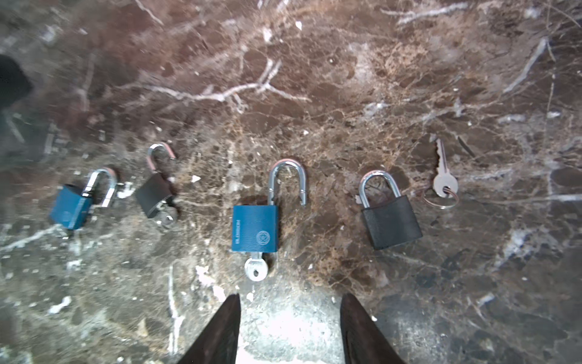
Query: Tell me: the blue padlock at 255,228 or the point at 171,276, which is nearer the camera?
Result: The blue padlock at 255,228
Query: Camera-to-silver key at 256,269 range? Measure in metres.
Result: About 0.162 metres
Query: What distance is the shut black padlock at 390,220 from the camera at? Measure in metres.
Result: About 0.138 metres
